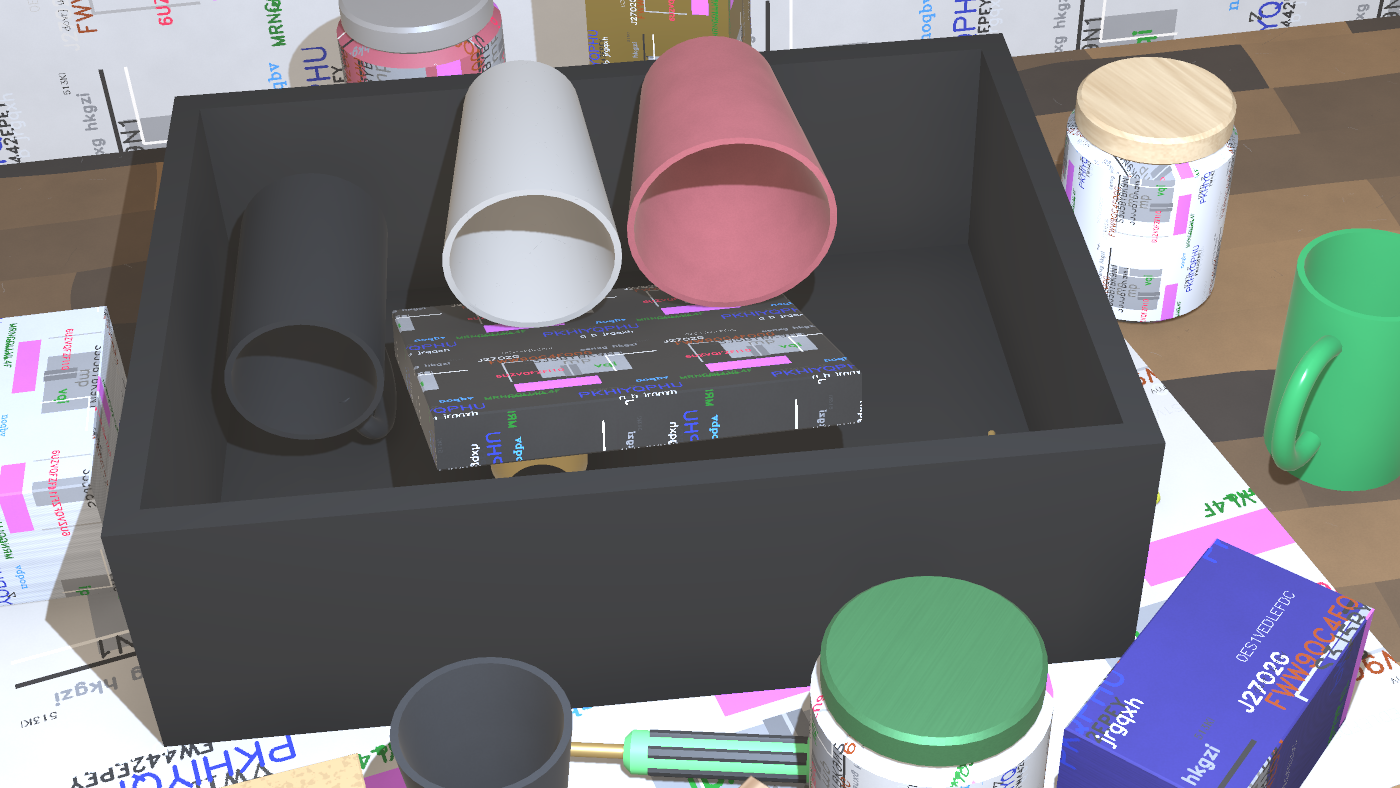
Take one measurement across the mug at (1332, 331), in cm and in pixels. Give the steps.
True span ~ 11.5 cm
Edges: (1332, 232), (1332, 489)
Apparent span = 489 - 232 = 257 px
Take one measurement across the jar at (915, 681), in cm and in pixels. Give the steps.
True span ~ 8.5 cm
Edges: (811, 681), (1050, 681)
Apparent span = 1050 - 811 = 239 px
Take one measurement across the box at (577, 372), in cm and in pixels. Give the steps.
True span ~ 17.9 cm
Edges: (408, 391), (832, 344)
Apparent span = sqrt((832 - 408)**2 + (391 - 344)**2) = 427 px
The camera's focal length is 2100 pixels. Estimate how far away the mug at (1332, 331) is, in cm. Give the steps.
Depth = focal length * true span / apparent span = 2100 * 11.5 / 257 = 94.0 cm
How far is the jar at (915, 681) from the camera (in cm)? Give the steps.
Depth = focal length * true span / apparent span = 2100 * 8.5 / 239 = 74.7 cm
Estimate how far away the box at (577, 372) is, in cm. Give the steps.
Depth = focal length * true span / apparent span = 2100 * 17.9 / 427 = 88.0 cm
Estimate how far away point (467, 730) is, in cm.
78.7
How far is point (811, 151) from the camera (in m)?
0.910
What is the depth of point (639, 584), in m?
0.818
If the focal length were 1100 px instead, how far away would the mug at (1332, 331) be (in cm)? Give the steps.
Depth = focal length * true span / apparent span = 1100 * 11.5 / 257 = 49.2 cm
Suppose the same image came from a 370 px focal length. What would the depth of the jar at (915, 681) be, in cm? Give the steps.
Depth = focal length * true span / apparent span = 370 * 8.5 / 239 = 13.2 cm
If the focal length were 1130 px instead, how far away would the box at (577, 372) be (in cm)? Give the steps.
Depth = focal length * true span / apparent span = 1130 * 17.9 / 427 = 47.4 cm
